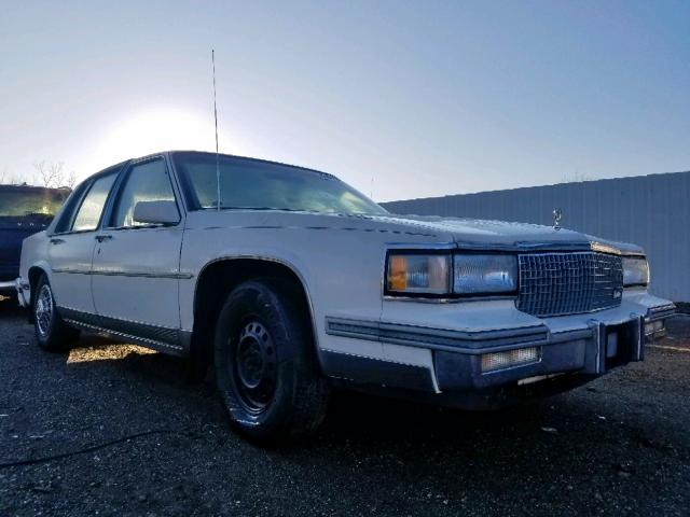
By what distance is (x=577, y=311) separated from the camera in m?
2.47

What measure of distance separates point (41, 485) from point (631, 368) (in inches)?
169

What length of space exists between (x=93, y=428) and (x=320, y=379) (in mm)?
1409

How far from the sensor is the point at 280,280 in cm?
270

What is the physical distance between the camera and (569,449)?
8.87 feet

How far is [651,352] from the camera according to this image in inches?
205

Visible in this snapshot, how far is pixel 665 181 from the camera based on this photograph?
32.9ft

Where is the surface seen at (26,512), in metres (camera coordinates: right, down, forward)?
(-1.21, 0.96, 2.05)

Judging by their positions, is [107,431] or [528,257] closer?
[528,257]

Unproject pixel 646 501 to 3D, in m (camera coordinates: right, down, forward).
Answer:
(1.21, 0.97, 2.16)

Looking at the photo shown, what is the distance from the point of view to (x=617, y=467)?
8.16ft

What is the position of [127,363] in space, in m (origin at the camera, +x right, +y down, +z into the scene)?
(-1.88, 0.91, 4.67)

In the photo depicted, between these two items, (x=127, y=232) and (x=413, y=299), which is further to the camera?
(x=127, y=232)

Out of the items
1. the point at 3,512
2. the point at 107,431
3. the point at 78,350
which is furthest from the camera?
the point at 78,350

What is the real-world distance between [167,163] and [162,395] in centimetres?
156

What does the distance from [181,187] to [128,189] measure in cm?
99

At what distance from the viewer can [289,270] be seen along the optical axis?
2.66 metres

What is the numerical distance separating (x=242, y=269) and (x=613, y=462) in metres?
2.09

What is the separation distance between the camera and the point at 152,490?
2240mm

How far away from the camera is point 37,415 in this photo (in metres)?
3.21

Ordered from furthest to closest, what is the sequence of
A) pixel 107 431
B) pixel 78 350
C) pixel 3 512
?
pixel 78 350
pixel 107 431
pixel 3 512

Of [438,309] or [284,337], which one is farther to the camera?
[284,337]

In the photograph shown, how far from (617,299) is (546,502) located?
3.93 ft
